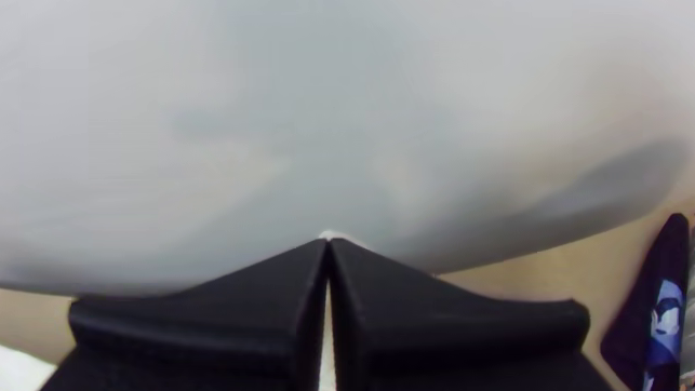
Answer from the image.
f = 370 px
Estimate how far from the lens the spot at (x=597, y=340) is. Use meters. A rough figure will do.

Estimated at 0.23 m.

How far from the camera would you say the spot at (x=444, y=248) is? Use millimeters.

It's 333 mm away.

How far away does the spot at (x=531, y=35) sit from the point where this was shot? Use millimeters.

Roughly 182 mm.

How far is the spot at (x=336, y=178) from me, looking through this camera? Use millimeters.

Approximately 253 mm.

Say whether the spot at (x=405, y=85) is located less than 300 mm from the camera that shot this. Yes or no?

yes

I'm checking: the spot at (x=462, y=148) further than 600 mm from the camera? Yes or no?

no

